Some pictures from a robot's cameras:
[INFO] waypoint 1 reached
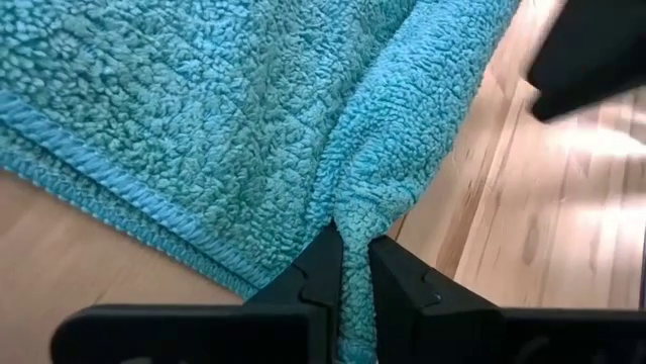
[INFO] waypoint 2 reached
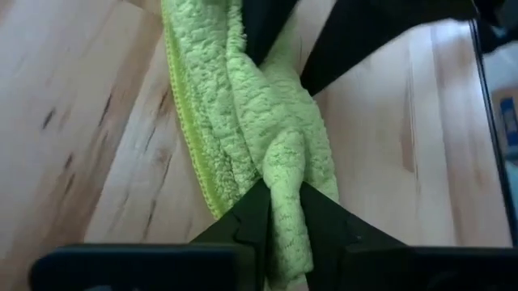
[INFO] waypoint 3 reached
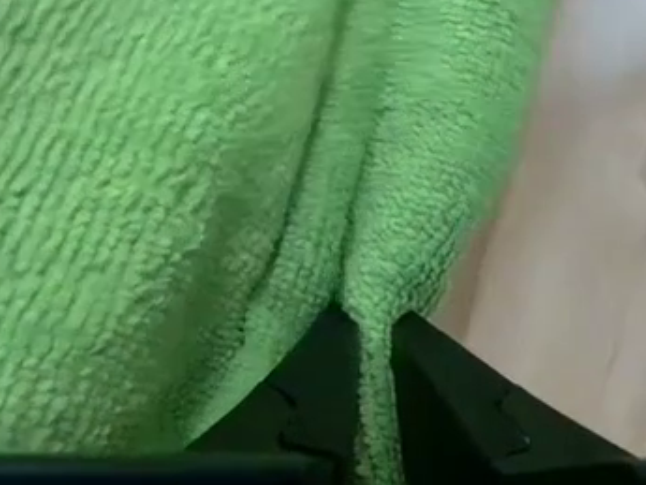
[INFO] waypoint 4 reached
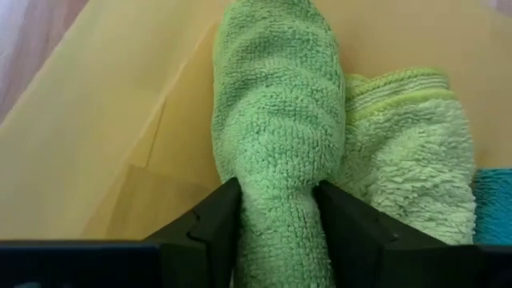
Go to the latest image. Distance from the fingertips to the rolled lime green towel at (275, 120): 0.031 metres.
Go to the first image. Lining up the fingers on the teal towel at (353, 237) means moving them 0.002 metres to the left and 0.008 metres up.
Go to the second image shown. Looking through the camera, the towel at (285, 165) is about 0.091 metres away.
